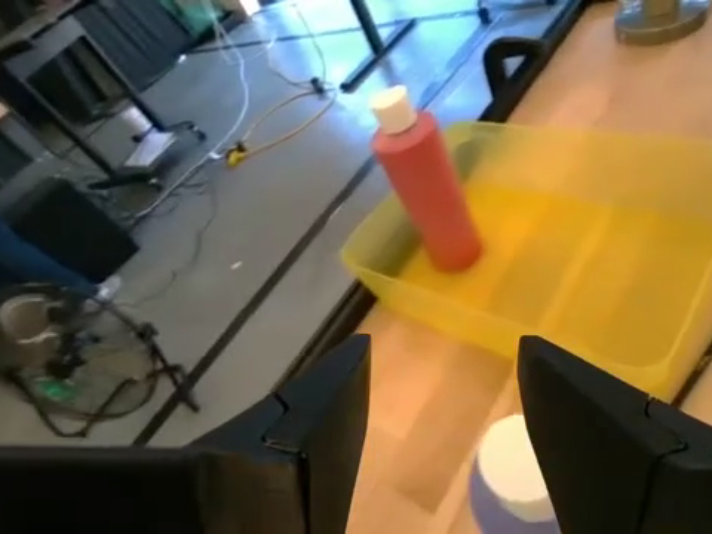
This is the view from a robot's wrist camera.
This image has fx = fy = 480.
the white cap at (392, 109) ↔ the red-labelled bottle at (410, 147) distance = 28 mm.
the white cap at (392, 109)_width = 24 mm.
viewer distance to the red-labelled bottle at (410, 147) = 334 mm.
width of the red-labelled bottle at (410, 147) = 48 mm.
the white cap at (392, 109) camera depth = 324 mm.
